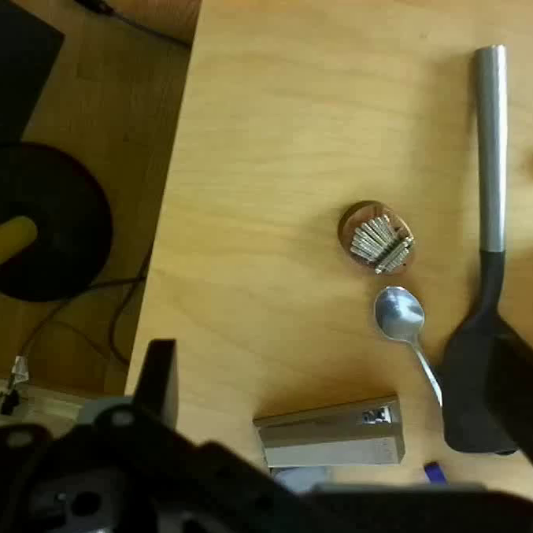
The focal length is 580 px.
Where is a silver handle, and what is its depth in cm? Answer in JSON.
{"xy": [491, 56], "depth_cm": 44.0}
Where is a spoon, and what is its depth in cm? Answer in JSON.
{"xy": [400, 316], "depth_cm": 50.5}
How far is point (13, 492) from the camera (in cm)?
9.2
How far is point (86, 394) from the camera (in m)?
1.448
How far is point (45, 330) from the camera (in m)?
1.397
